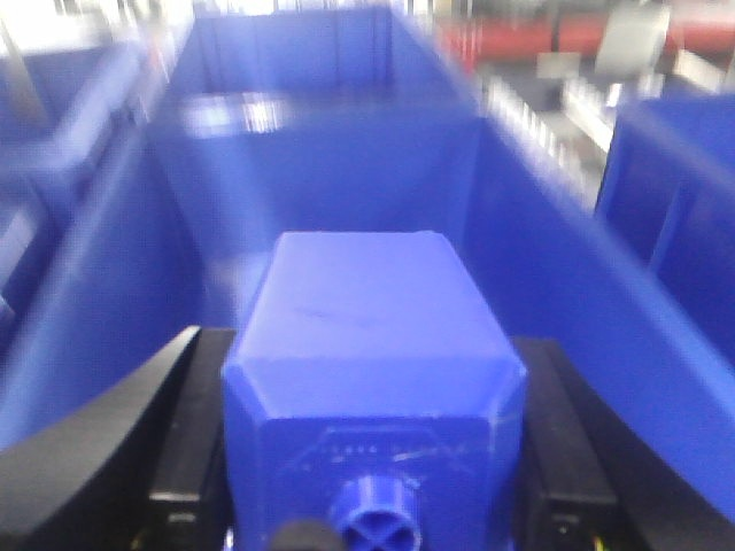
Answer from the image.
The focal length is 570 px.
[request] I want to know how far the surface at x=536, y=294 is from the surface at x=164, y=200.
[reply] 337 millimetres
[request] Is the small round stud seen at x=377, y=501 out past 50 millimetres from the camera? (yes/no)
[reply] yes
[request] Please report the distance between the lens and the surface at x=536, y=294.
[reply] 446 millimetres
[request] Say the depth of the surface at x=164, y=200.
[reply] 523 millimetres
[request] The surface at x=486, y=491 — depth?
[reply] 82 millimetres
[request] the camera and the surface at x=662, y=481 less than 30 millimetres apart? (yes/no)
[reply] no
[request] What's the distance to the surface at x=442, y=383 from the camera position?
[reply] 81 millimetres
